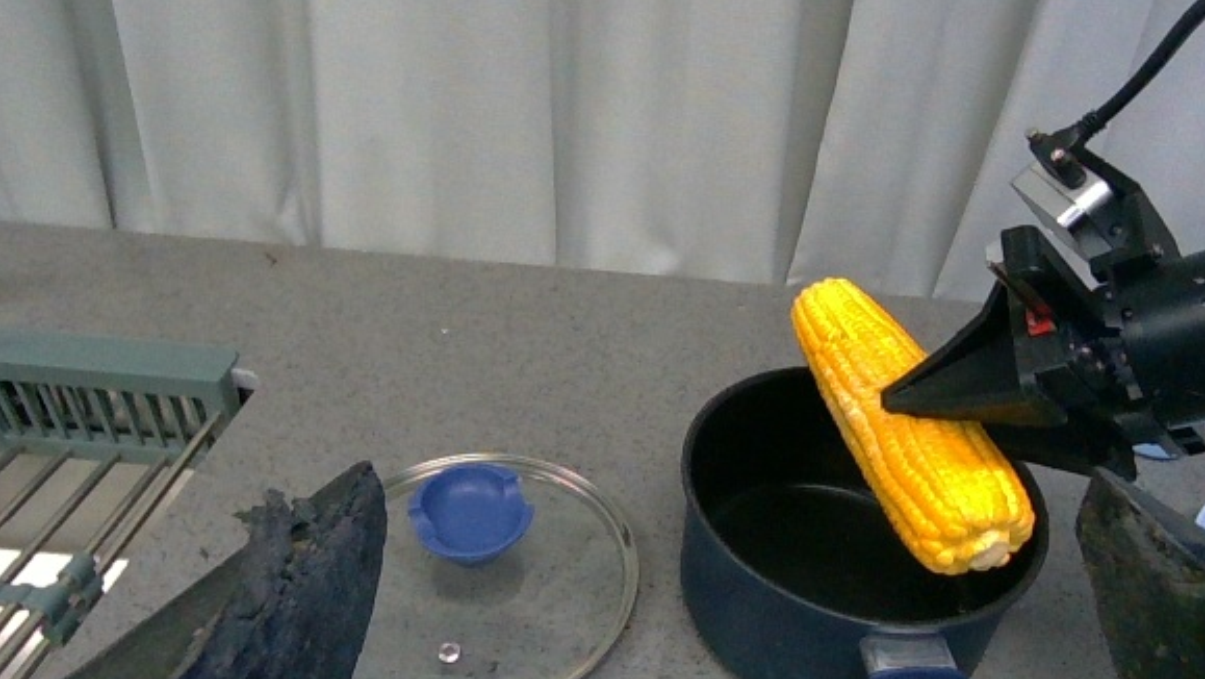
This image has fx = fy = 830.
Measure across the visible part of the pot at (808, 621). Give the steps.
True span ~ 15.1 cm
Edges: (685, 597), (1018, 597)
Apparent span = 1018 - 685 = 333 px
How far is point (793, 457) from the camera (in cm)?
48.5
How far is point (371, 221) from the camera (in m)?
0.707
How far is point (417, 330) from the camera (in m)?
0.626
